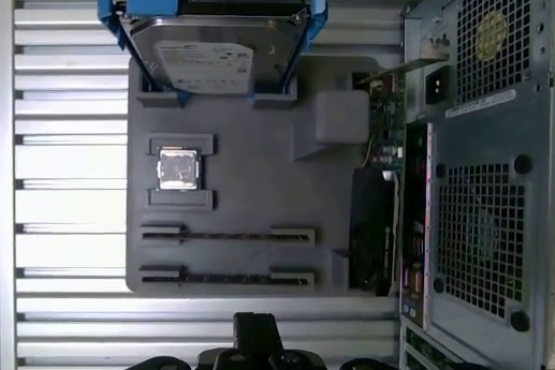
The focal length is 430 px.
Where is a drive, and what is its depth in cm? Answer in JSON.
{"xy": [207, 50], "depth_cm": 25.6}
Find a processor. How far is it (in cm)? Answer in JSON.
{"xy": [176, 169], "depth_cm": 35.1}
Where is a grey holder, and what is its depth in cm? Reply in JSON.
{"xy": [245, 192], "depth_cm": 36.2}
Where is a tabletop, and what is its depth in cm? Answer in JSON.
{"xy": [64, 203], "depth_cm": 37.2}
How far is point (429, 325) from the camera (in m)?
0.311
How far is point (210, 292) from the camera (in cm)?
36.3
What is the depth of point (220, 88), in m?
0.336
